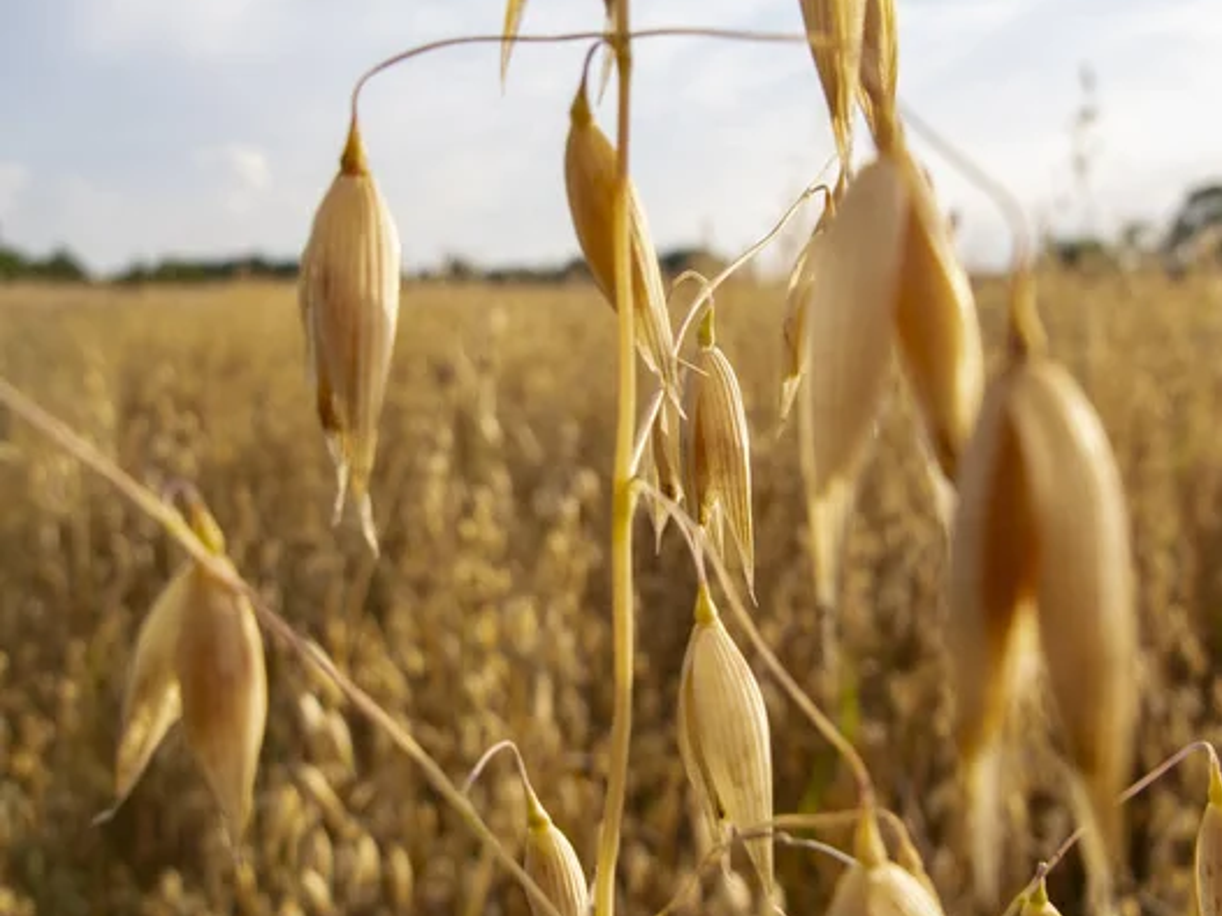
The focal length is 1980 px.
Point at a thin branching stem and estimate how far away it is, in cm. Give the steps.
Pixel: (562, 40)
Endpoints: (358, 77), (803, 35)
Size in pixels = sqrt((803 - 358)**2 + (77 - 35)**2) = 447 px
Actual size ~ 2.5 cm
Depth = focal length * actual size / size in pixels = 1980 * 2.5 / 447 = 11.1 cm
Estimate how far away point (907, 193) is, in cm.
9.5
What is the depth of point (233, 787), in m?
0.125
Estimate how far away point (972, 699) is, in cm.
8.6
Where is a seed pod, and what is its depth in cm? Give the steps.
Pixel: (1044, 583)
Endpoints: (1021, 272), (1095, 884)
Size in pixels = sqrt((1095 - 1021)**2 + (884 - 272)**2) = 616 px
Actual size ~ 2.6 cm
Depth = focal length * actual size / size in pixels = 1980 * 2.6 / 616 = 8.4 cm
